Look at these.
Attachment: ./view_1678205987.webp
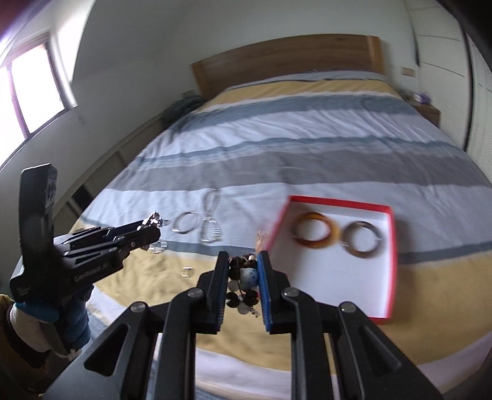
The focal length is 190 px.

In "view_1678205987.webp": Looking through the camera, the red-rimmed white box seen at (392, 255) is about 21.2 cm away.
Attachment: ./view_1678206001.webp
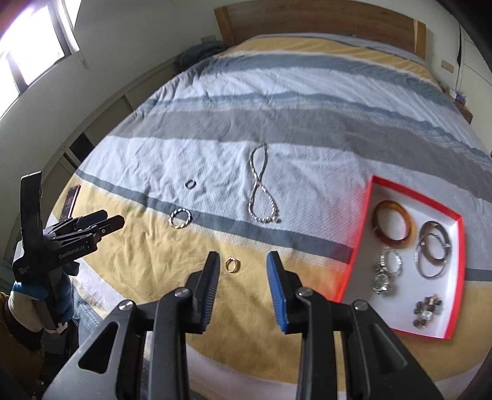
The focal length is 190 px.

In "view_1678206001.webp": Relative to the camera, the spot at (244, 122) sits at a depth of 43.7 cm.
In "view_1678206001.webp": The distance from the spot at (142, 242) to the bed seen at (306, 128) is 39.7 cm.
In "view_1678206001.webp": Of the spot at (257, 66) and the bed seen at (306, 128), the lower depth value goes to the bed seen at (306, 128).
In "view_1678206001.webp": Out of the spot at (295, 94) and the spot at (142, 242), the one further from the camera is the spot at (295, 94).
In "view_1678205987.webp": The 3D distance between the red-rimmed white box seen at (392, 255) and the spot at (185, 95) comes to 226.2 cm.
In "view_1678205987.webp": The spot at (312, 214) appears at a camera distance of 34.7 cm.
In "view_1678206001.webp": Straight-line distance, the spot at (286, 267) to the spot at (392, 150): 33.0 cm.
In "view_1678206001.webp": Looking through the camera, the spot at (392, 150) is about 29.0 cm away.
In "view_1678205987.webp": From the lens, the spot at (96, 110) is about 105.3 cm away.
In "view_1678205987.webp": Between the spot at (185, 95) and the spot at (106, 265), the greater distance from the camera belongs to the spot at (185, 95).
